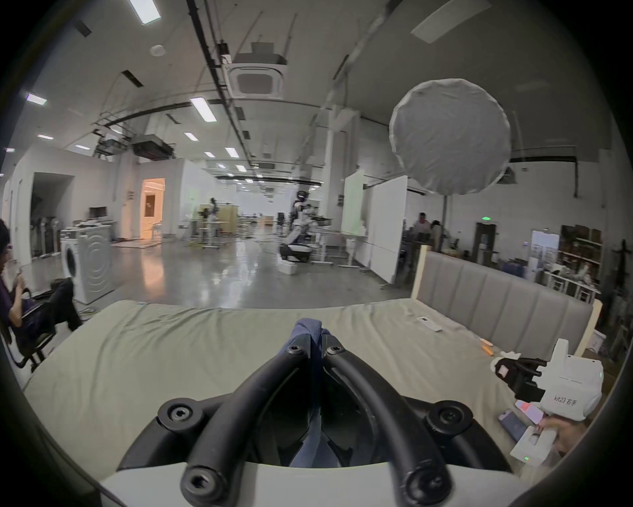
Depth reading at pixel [331, 157]? [metres] Leave out the unit.
Answer: 5.69
Who's closer to the camera, pixel [380, 371] or pixel [306, 216]?
Answer: pixel [380, 371]
So which is further, pixel [195, 309] or pixel [333, 180]?
Answer: pixel [333, 180]
